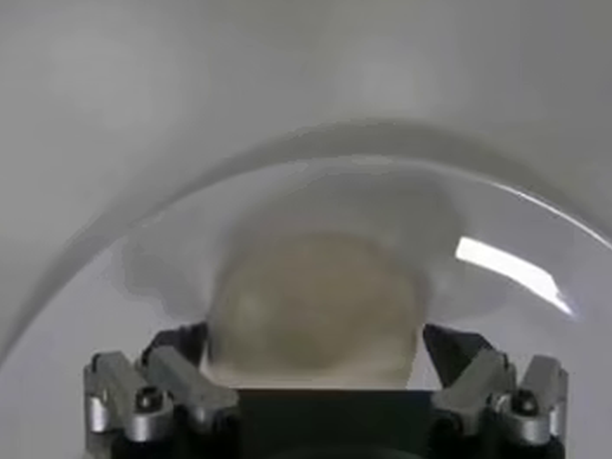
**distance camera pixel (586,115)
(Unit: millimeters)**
262 millimeters

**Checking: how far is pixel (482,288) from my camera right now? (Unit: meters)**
0.237 meters

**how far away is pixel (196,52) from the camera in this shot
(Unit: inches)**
10.1 inches

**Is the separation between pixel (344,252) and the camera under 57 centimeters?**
yes

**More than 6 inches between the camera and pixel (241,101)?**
yes

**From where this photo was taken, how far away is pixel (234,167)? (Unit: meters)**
0.251 meters

